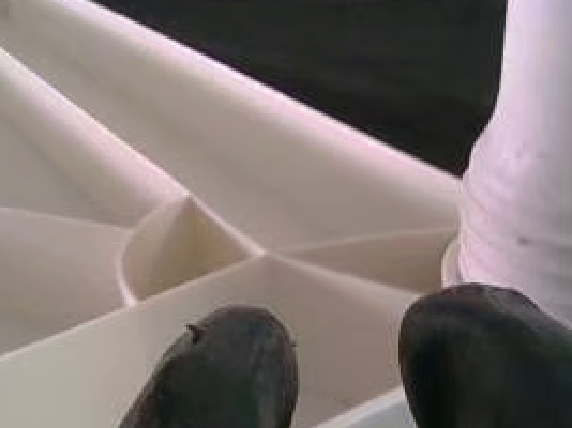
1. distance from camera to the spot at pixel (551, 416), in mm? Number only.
71
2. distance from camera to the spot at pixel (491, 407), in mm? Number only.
76
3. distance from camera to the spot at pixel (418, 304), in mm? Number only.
96
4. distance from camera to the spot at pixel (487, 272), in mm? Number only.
148
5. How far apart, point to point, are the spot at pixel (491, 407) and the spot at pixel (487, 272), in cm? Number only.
7.4
